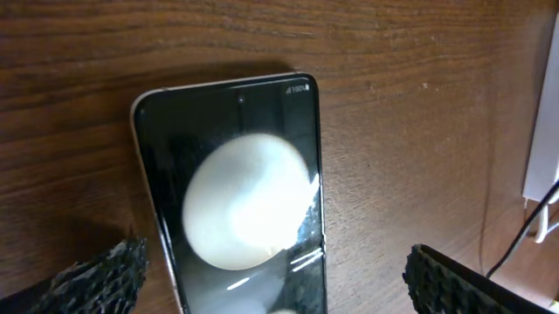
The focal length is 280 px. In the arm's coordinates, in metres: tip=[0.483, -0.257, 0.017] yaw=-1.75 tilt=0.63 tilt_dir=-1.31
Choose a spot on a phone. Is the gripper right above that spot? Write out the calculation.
Phone: pixel (189, 118)
Going straight down, the gripper lands at: (247, 232)
Offset right in the image ≈ -0.022 m
Offset up in the image ≈ 0.046 m
Image right, in the arm's axes = (cos(yaw), sin(yaw)) = (cos(-1.75), sin(-1.75)) = (-0.178, -0.984)
Image up, in the arm's axes = (-sin(yaw), cos(yaw)) = (0.984, -0.178)
Move = offset right * image right + offset up * image up = -0.022 * (-0.178, -0.984) + 0.046 * (0.984, -0.178) = (0.049, 0.013) m
Goal = tip + move = (0.483, -0.257) + (0.049, 0.013) = (0.532, -0.244) m
Length of the move = sqrt(0.049^2 + 0.013^2) = 0.051 m
Lined up (within 0.02 m)? 0.051 >= 0.02, so no
